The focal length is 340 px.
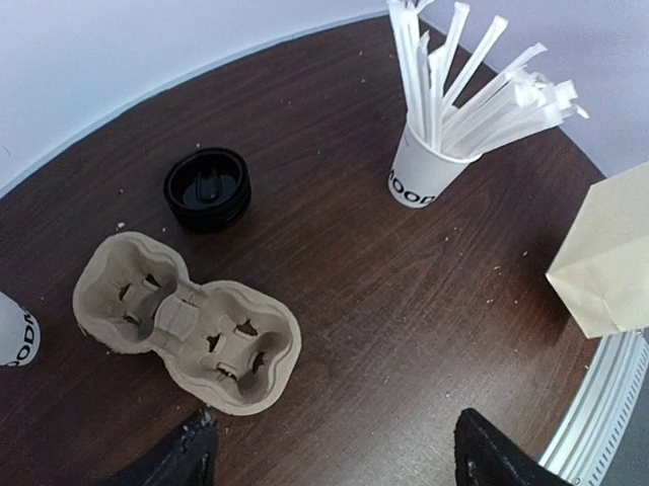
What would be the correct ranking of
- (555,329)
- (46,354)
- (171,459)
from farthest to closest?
(555,329), (46,354), (171,459)

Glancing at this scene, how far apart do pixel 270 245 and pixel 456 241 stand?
22.2 centimetres

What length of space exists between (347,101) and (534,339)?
1.361ft

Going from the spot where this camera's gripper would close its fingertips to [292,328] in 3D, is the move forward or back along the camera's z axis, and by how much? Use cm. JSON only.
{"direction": "forward", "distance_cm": 18.8}

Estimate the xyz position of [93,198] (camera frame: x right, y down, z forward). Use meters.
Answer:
(-0.288, -0.065, 0.338)

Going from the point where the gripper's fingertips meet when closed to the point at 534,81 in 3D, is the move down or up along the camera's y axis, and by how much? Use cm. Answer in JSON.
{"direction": "up", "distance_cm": 17.3}

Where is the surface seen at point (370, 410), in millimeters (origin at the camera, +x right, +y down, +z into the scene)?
(35, 151, 302)

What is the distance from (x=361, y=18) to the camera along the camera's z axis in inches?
23.67

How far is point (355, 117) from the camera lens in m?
0.46

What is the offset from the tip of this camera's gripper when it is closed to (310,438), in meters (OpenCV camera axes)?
(-0.022, 0.118, 0.189)

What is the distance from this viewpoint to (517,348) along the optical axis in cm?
35.4

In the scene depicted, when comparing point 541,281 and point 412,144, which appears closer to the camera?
point 412,144

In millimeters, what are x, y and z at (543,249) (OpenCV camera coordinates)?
(297, -5, 423)

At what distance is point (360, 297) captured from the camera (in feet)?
1.14

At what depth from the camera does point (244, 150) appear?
40.1cm

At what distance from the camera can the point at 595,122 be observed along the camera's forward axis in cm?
53.5

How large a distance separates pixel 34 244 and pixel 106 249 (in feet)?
0.47

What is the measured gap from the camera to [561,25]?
18.63 inches

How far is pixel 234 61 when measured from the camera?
474 mm

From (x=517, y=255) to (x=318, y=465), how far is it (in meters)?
0.35

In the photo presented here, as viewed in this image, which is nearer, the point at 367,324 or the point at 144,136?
the point at 367,324

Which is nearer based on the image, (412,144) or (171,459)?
(171,459)

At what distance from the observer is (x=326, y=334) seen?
326 millimetres

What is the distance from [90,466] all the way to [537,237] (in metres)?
0.61

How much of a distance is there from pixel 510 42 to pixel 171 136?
70.0 cm

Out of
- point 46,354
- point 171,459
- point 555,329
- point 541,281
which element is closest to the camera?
point 171,459

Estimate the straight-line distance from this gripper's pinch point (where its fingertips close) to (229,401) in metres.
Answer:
0.19
